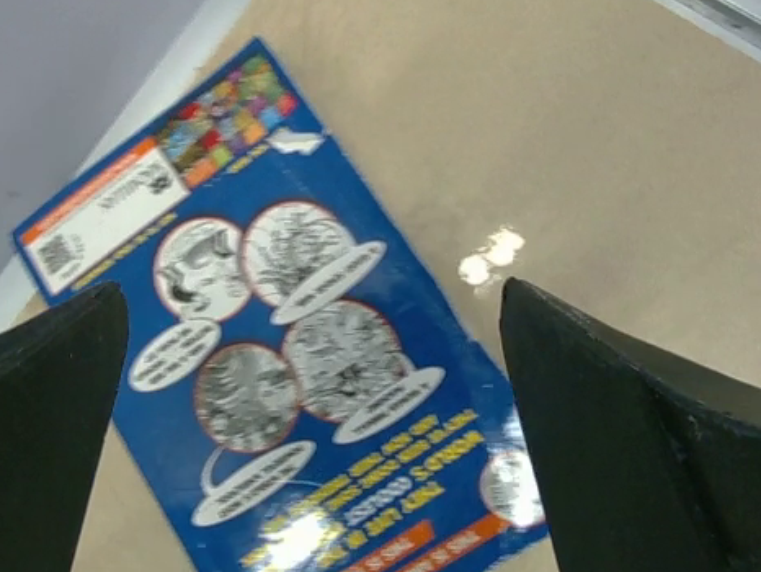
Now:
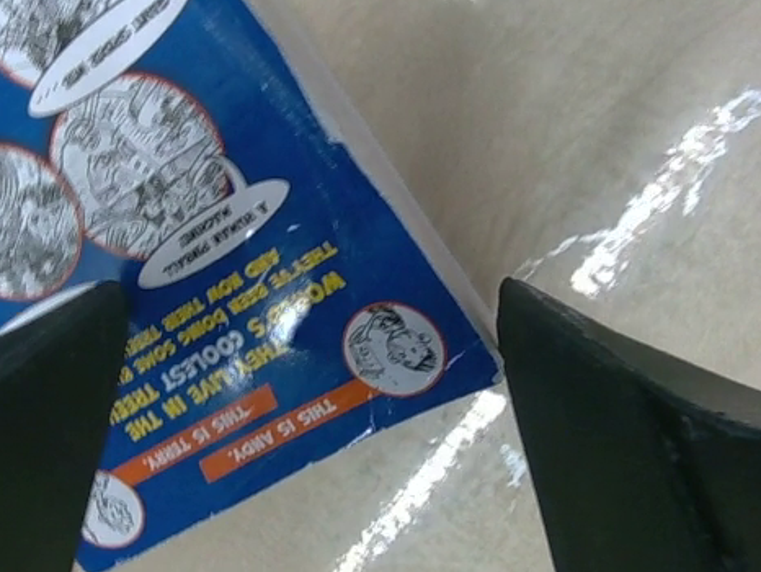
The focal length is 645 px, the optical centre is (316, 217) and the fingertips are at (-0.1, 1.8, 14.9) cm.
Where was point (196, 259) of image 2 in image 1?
[377, 422]
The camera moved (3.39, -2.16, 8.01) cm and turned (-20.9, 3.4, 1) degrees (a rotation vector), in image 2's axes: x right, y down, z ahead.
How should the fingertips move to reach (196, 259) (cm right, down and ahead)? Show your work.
Match in image 1: (377, 422)
Lens distortion: small
Corrected for the turn = (377, 422) rotated by (20.9, -3.4, -1) degrees = (338, 179)
Shift in x = 338 - 196 = 142 px
Pixels from centre = 338 - 316 = 22 px
Depth = (focal length * move right - pixels from centre * move ahead) / shift = (645 * 3.39 - 22 * 8.01) / 142 = (2186.55 - 176.22) / 142 = 2010.33 / 142 = 14.2 cm
Right of the camera = (x - centre x) * depth / focal length = (196 - 316) * 14.2 / 645 = -2.6 cm
Down from the camera = (y - centre y) * depth / focal length = (259 - 217) * 14.2 / 645 = 0.9 cm
From the fingertips = (right, down, depth) - fingertips = (-2.6, 0.9, 14.2) - (-0.1, 1.8, 14.9) = (-2.5, -0.9, -0.7) cm
Between the fingers? maybe
